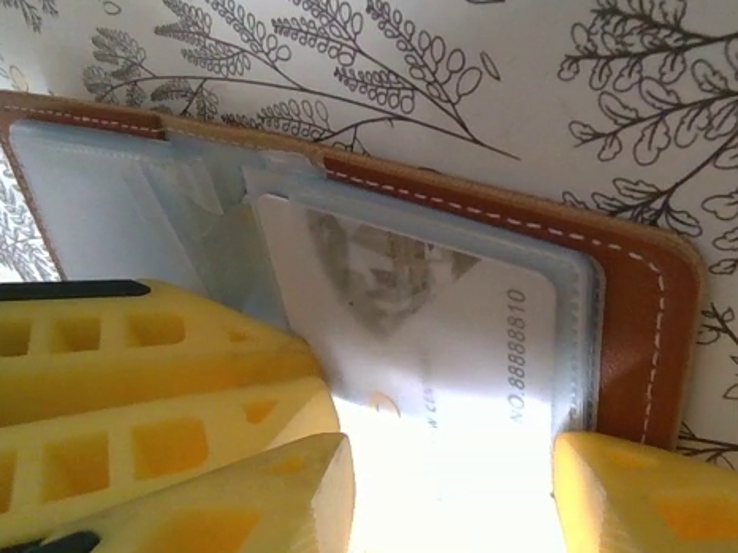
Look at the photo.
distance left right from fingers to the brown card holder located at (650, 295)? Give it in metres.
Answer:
Right by 0.022 metres.
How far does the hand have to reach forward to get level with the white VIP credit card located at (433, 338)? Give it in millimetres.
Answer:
About 10 millimetres.
